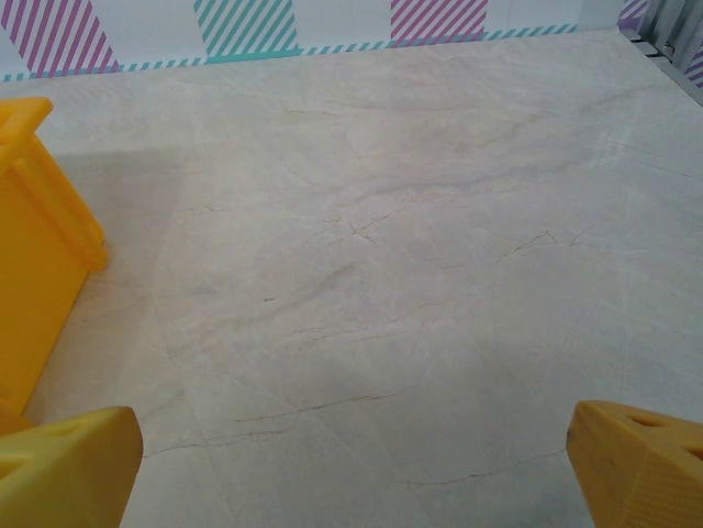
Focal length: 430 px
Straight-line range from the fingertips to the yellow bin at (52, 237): 17.4 centimetres.
